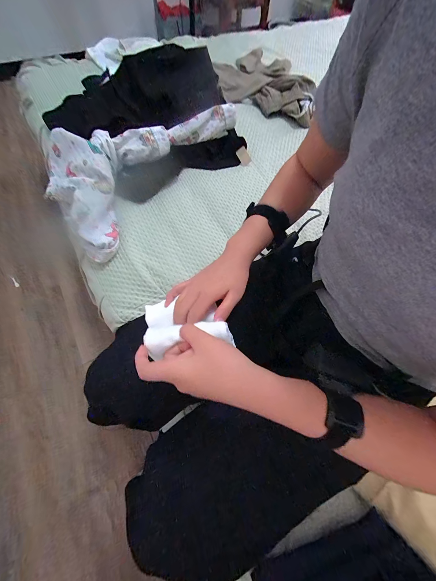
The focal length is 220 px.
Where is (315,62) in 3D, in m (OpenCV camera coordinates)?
(0.476, -1.113, 1.080)

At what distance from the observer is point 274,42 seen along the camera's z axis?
1090mm

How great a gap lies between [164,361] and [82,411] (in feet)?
2.75

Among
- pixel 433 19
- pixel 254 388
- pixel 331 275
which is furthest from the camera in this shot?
pixel 331 275

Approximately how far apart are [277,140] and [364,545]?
1.00 metres

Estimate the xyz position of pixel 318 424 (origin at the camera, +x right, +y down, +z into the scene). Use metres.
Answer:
(0.097, 0.129, 0.212)

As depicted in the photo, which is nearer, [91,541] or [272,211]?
[272,211]

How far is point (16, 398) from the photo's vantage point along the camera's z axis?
0.83m

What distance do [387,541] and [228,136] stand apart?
95.5cm

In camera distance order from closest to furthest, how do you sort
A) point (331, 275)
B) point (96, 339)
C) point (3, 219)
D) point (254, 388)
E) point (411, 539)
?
point (254, 388) < point (331, 275) < point (411, 539) < point (96, 339) < point (3, 219)

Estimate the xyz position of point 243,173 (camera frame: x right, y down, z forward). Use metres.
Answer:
(0.080, -0.371, 0.697)

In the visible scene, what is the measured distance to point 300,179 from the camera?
14.75 inches

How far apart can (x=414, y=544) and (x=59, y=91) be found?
1.64m

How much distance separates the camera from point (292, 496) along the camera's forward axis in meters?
0.37

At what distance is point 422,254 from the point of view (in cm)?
16.3

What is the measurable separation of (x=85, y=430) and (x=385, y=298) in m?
1.00

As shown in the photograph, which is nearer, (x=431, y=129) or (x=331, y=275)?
(x=431, y=129)

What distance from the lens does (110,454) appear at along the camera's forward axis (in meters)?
0.76

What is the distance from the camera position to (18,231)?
4.264 feet

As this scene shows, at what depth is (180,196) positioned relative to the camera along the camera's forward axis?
2.068 ft

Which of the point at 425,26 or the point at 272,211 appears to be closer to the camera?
the point at 425,26

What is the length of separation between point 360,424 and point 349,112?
0.32 metres

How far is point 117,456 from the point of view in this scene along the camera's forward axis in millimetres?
759
